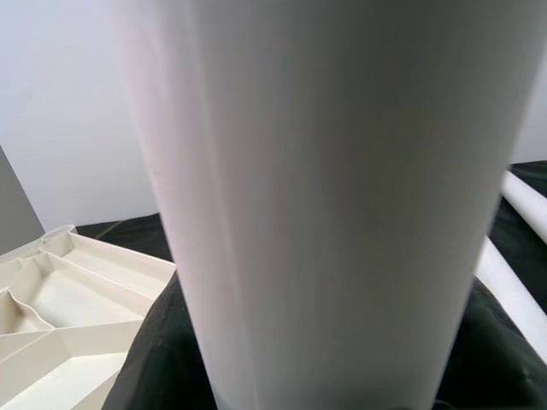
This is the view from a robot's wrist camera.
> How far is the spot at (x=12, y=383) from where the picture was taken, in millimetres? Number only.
274
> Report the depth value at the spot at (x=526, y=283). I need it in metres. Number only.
0.311
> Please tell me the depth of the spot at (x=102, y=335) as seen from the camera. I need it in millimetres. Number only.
297
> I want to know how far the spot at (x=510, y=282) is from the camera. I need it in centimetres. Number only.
31.3
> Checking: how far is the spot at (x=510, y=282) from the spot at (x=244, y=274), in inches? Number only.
13.6
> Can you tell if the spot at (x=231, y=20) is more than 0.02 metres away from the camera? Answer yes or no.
yes
